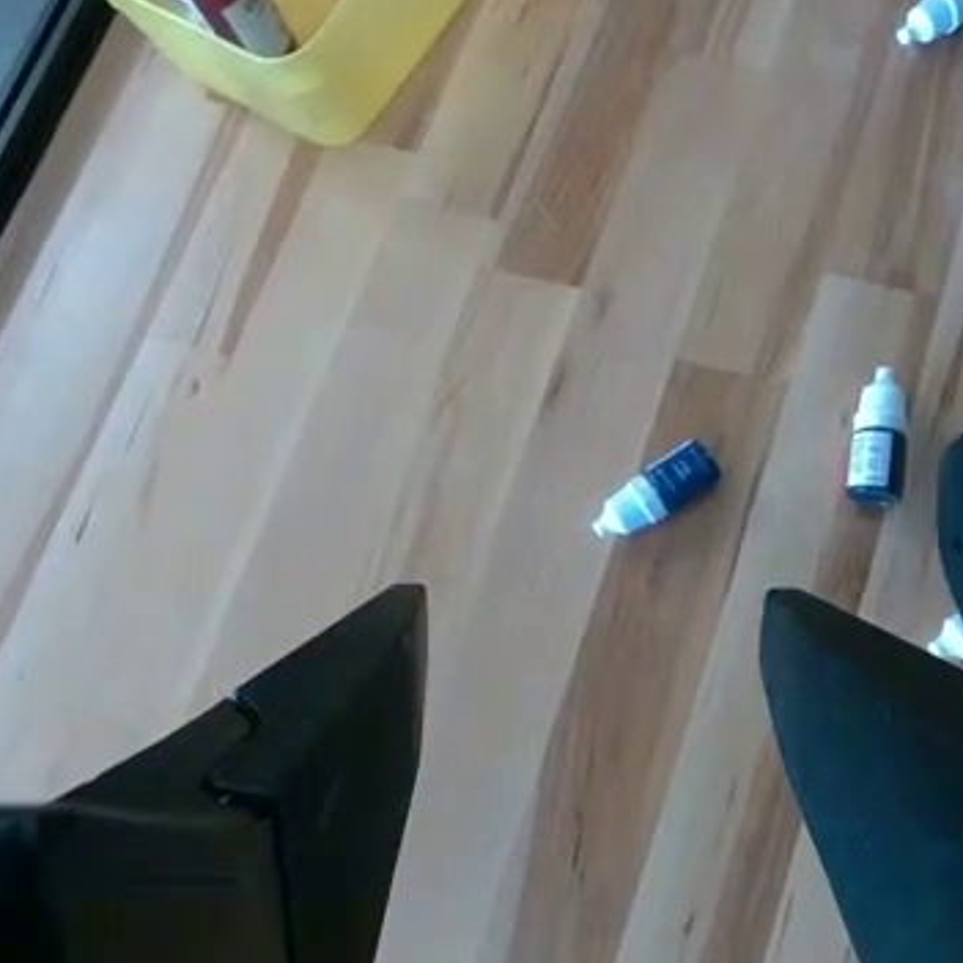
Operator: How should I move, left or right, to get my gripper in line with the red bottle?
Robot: Pretty sure it's left.
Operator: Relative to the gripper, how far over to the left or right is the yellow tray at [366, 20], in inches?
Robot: Looks like 3.0 inches to the left.
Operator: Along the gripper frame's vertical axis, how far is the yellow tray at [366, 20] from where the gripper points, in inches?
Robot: It's 4.3 inches up in the gripper's frame.
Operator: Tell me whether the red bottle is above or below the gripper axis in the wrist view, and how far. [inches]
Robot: A correction of 4.3 inches up.
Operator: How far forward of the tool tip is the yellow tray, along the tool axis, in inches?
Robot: Approximately 12.2 inches.
